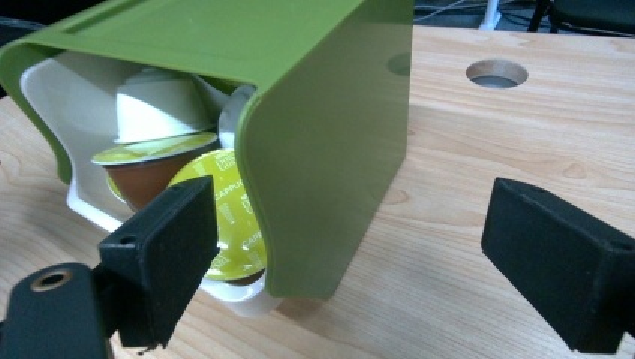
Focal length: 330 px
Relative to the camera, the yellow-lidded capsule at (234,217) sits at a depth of 12.6 cm.
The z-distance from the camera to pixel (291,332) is 16.5 cm.
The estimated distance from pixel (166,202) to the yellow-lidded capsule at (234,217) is 5.2 cm.
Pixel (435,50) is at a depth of 33.4 cm.
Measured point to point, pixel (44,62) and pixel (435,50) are 31.9 cm apart.
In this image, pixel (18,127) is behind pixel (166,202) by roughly 28.4 cm.
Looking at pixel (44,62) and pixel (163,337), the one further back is pixel (44,62).
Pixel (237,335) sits 16.8 cm from the camera.
